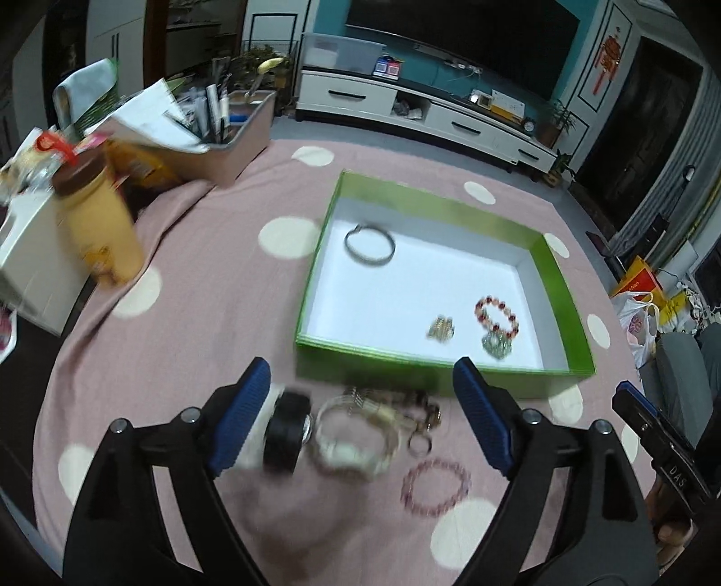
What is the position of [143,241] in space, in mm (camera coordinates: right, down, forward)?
(-250, -51, 243)

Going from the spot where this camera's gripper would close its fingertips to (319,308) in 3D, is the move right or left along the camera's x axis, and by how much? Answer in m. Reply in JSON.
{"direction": "left", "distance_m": 0.037}

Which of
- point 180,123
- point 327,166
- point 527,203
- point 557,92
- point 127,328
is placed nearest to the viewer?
point 127,328

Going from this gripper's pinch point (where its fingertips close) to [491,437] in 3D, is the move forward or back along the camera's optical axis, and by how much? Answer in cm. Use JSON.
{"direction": "back", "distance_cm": 6.0}

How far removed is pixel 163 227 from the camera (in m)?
0.26

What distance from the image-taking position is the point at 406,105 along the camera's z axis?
1.56 m

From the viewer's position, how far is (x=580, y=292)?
0.38 meters

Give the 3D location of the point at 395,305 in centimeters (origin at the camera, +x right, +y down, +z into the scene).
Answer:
(3.5, 2.0, 27.7)

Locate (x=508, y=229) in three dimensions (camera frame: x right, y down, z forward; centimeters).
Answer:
(19.0, -7.3, 31.5)

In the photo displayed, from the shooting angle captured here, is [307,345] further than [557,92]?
No

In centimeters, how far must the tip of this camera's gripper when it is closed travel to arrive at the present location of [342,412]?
9.9

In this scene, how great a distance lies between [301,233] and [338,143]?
0.26 m

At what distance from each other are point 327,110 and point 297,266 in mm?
1656

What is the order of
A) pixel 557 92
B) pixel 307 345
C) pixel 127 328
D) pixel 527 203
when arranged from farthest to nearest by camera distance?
pixel 557 92
pixel 527 203
pixel 127 328
pixel 307 345

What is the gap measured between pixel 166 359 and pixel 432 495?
9.81 inches

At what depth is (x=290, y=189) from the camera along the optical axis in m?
0.36

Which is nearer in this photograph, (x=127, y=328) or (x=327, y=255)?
(x=127, y=328)

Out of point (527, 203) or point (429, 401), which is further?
point (527, 203)

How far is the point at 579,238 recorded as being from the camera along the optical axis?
1.57m

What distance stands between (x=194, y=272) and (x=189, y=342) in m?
0.08

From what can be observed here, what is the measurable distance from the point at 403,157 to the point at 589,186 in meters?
2.88

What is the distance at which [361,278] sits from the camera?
290 mm

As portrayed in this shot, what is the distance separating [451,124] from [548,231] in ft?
4.89

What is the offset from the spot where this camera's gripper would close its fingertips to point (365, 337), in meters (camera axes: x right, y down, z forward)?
(0.005, 0.012, 0.117)

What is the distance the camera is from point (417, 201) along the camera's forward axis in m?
0.30

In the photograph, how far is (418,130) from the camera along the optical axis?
5.386 ft

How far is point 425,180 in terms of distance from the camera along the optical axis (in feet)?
1.51
